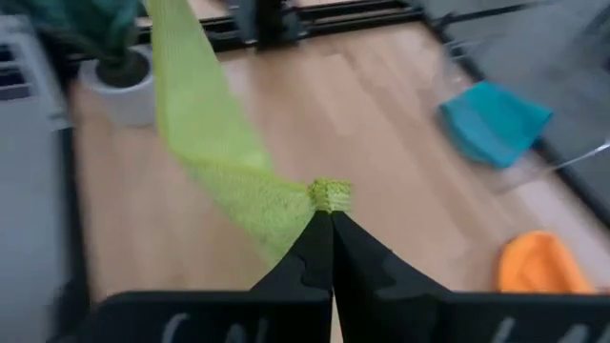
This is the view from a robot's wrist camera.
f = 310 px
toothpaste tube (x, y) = no toothpaste tube in this image
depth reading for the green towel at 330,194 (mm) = 112
